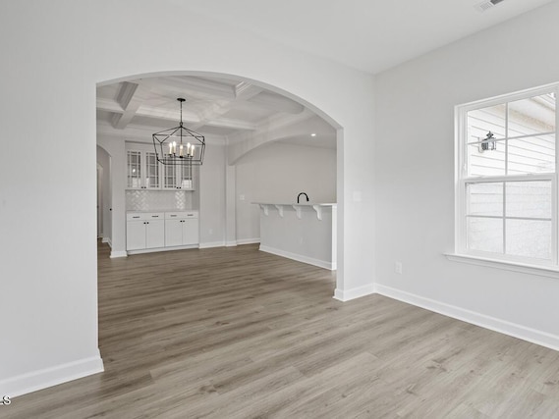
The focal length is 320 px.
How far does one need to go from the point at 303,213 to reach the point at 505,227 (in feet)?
12.0

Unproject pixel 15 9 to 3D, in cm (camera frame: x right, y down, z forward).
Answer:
(-165, -125, 205)

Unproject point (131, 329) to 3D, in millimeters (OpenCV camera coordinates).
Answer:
(-1379, 1118, 3027)

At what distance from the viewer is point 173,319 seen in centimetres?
326

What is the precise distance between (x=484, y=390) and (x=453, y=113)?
8.06 feet

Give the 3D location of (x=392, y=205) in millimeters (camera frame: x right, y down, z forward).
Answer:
(1365, -48, 3780)

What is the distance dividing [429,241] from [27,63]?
373 cm

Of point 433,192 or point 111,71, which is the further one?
point 433,192

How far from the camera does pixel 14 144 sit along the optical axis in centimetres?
205

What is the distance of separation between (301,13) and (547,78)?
209 cm

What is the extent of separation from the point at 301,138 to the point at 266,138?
1534mm

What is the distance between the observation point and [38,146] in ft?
6.96

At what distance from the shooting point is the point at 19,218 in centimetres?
207

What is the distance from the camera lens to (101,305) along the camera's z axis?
3.71 m

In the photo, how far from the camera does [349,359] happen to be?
2.39 metres

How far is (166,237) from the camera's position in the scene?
753 centimetres

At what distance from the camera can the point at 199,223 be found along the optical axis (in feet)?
26.0

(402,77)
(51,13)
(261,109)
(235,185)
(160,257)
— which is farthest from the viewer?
(235,185)

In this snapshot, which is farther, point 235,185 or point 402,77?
point 235,185

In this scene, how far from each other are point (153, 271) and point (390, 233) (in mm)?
3900

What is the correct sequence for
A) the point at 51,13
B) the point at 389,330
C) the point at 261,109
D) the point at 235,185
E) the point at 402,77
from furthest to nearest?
the point at 235,185
the point at 261,109
the point at 402,77
the point at 389,330
the point at 51,13

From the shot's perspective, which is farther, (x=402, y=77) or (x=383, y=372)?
(x=402, y=77)

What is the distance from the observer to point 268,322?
3.13 m
